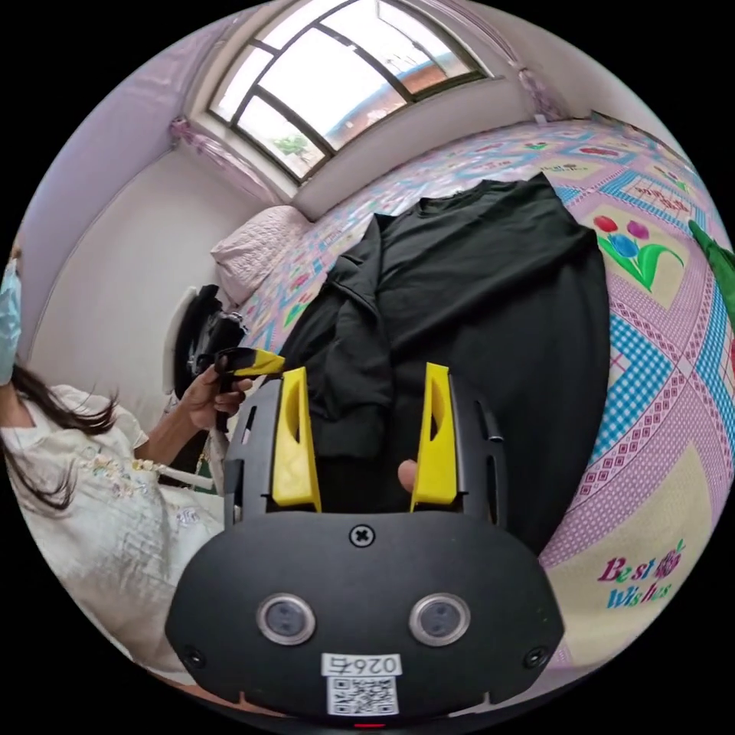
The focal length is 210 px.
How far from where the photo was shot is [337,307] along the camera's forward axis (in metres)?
0.642

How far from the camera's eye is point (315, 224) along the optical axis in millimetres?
2600

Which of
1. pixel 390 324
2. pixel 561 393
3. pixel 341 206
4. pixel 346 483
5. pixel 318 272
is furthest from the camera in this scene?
pixel 341 206

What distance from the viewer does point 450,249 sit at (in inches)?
17.91

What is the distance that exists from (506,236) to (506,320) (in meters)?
0.248

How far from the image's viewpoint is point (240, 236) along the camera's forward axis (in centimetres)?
229.9

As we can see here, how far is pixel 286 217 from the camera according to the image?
8.511 ft

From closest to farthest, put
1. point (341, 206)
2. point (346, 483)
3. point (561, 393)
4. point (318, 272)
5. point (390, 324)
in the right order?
point (561, 393) < point (346, 483) < point (390, 324) < point (318, 272) < point (341, 206)

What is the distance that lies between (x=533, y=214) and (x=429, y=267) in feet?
0.959

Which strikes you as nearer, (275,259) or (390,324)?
(390,324)

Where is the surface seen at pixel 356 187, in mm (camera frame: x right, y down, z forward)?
(-176, -2466, 2247)

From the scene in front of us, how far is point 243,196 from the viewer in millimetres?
2491

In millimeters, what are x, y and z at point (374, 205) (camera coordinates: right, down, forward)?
(36, -1134, 1212)

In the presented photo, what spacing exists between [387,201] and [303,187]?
2362 millimetres

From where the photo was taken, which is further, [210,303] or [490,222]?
[210,303]

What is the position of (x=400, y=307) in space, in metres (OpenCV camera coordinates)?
(0.068, -0.140, 0.452)

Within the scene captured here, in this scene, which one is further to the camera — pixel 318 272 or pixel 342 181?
pixel 342 181

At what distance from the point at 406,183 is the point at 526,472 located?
1.702m

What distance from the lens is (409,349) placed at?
38.1 centimetres

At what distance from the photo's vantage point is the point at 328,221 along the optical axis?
201.6 centimetres

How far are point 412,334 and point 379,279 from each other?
27.7 centimetres

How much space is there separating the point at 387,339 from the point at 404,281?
0.588 ft

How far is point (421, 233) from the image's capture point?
59.0cm
